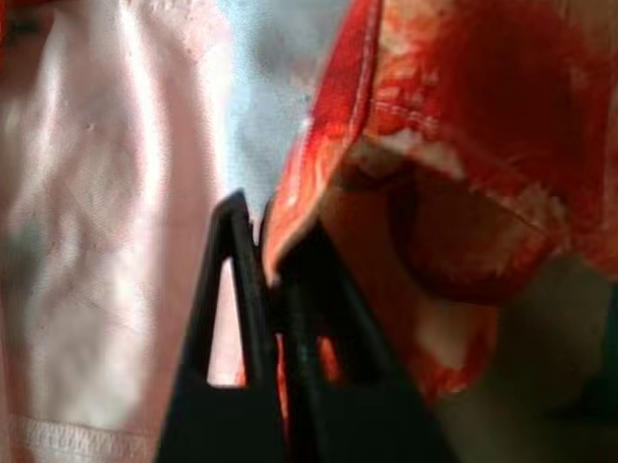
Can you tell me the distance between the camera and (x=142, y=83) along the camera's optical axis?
165mm

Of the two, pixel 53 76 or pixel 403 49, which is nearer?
pixel 403 49

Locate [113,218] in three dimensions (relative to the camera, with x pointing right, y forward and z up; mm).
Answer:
(-55, 151, 4)

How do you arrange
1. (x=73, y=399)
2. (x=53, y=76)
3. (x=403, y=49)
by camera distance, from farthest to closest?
(x=53, y=76) > (x=73, y=399) > (x=403, y=49)

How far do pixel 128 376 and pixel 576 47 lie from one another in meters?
0.12

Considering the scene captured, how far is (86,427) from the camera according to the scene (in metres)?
0.13

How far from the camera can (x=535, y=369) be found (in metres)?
0.12

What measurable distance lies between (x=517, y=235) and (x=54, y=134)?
0.13 meters

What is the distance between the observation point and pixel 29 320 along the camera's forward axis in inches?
5.47

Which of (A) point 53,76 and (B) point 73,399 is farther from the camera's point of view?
(A) point 53,76

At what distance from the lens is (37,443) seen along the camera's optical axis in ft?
0.41

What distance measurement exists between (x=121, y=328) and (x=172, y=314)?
1.4 cm

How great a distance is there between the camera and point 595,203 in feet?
0.39

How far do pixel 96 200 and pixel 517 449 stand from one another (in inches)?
4.65

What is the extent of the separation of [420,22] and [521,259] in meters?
0.05

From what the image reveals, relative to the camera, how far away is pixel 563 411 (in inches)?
4.63

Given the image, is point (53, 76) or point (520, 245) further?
point (53, 76)

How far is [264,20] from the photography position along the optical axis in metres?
0.15

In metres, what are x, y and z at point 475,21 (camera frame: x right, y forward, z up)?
(0.030, 0.109, 0.038)

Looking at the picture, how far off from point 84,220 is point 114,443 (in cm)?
6.1

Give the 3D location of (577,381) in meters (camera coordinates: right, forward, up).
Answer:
(0.051, 0.119, -0.029)

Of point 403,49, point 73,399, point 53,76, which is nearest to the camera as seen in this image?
point 403,49

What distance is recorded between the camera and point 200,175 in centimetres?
15.2
